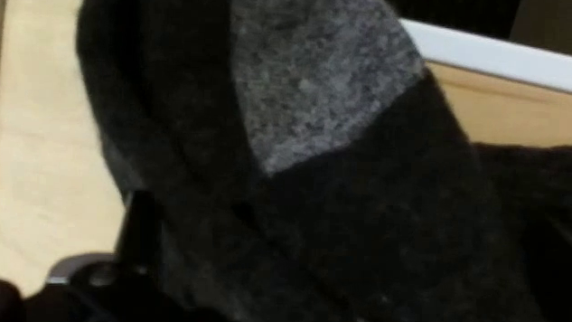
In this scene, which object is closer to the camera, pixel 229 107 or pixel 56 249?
pixel 229 107

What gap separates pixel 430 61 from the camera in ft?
0.633

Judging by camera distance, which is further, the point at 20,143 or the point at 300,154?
the point at 20,143

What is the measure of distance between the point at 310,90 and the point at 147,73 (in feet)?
0.134

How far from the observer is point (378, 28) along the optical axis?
0.167 metres

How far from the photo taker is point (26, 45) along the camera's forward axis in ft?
0.626

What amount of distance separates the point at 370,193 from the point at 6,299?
0.089 metres

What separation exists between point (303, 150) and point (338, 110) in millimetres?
13

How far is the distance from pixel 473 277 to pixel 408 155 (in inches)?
1.25

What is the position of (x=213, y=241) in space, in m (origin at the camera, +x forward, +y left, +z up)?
(0.151, 0.017, -0.019)

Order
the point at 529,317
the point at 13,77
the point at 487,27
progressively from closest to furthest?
the point at 529,317, the point at 13,77, the point at 487,27

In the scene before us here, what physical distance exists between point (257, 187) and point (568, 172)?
0.089 metres

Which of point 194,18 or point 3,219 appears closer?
point 194,18

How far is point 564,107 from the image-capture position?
19.3cm

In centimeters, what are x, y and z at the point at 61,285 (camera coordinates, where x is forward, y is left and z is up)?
(11.6, 4.0, -2.2)

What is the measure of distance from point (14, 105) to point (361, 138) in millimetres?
107

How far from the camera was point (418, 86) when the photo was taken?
0.167 metres

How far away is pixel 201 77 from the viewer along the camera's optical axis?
0.164 metres

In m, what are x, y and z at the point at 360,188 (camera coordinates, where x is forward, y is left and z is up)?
(0.163, -0.018, -0.007)

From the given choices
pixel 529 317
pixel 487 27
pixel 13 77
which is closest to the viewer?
pixel 529 317

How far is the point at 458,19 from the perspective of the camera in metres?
0.855

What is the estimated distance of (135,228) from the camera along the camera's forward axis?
0.133 metres

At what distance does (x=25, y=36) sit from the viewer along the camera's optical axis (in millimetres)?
190
